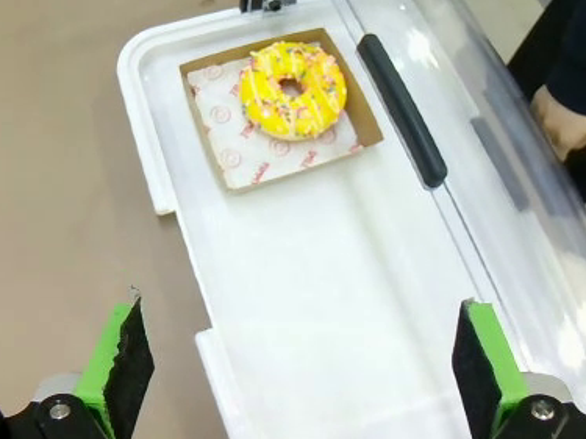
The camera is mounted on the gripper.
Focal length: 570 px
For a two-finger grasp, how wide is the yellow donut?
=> 0.093 metres
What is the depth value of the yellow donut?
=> 0.480 metres
